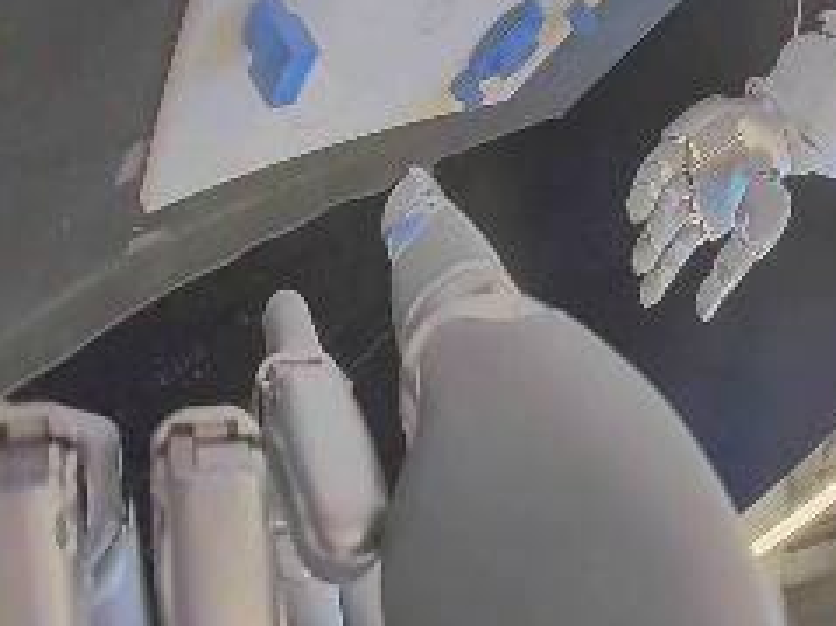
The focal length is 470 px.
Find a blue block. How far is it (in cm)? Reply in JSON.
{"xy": [281, 50], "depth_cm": 13.3}
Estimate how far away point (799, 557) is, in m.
2.834
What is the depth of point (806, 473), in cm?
285.4
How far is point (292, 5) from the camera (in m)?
0.146
